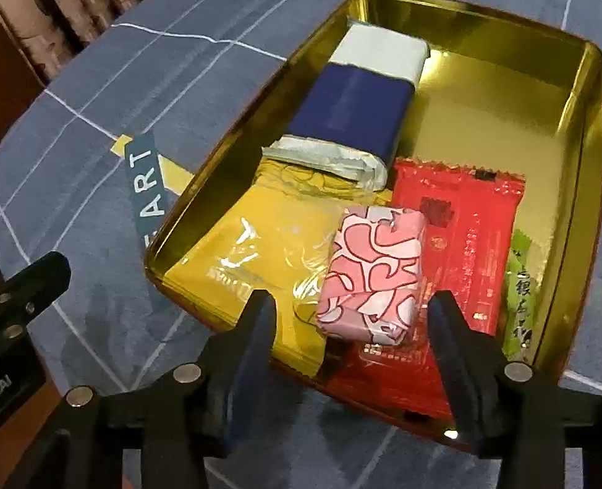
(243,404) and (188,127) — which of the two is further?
(188,127)

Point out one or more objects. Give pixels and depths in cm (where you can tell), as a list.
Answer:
- red packet (463,227): 14.9 cm
- yellow pouch (254,240): 15.6 cm
- gold tin tray (592,129)
- blue-and-white pack (352,103): 18.8 cm
- green packet (520,294): 14.4 cm
- pink patterned packet (373,276): 12.3 cm

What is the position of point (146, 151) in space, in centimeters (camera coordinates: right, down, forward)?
(-11.8, -6.6, 26.5)

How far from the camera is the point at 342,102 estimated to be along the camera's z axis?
0.189 m

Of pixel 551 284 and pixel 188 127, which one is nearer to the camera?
pixel 551 284

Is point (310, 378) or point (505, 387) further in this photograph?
point (310, 378)

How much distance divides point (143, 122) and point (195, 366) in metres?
0.258

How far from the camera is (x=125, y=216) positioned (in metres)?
0.244

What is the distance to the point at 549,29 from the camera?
17.2 centimetres

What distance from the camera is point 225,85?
0.908 feet

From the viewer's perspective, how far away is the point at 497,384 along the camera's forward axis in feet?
0.232

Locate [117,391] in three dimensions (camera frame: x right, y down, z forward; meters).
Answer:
(-0.108, 0.087, 0.193)

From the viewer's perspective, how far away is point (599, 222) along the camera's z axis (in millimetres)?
119

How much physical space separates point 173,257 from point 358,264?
3.73 inches

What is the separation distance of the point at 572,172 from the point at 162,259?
229mm

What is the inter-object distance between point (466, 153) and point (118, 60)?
0.367 metres

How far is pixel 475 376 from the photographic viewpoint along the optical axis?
74 mm

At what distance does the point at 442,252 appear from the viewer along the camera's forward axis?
0.145 m
